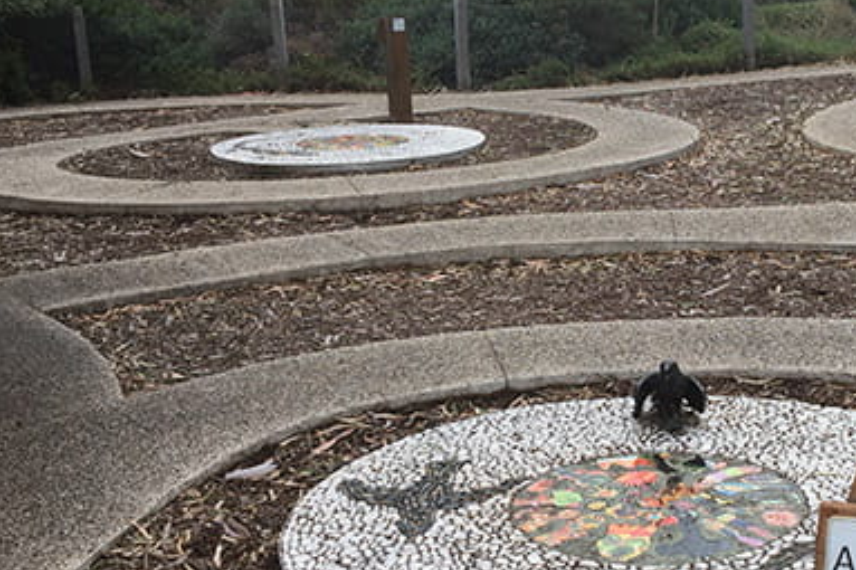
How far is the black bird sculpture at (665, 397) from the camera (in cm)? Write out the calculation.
Opposite edges: (641, 378), (697, 423)
Real size ≈ 23.7 cm
Size in pixels = √((697 − 641)² + (423 − 378)²) = 72 px
Focal length ≈ 1420 px
Distance = focal length × real size / size in pixels = 1420 × 23.7 / 72 = 467.4 cm
